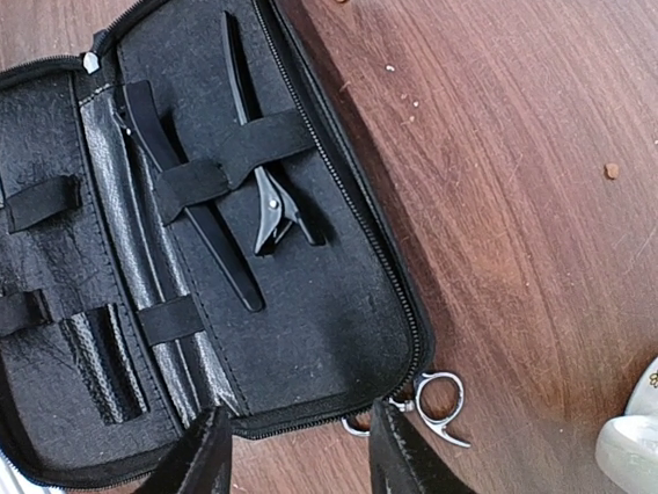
To face the black zip case near [173, 245] head-on, the hand should translate 0.055 m to the left and 0.007 m up.
The horizontal and vertical correction to target the scissors near [438, 425] is 0.065 m to the right and 0.063 m down.
The along-axis distance from the fingertips to the scissors near [438, 425] works out to 0.040 m.
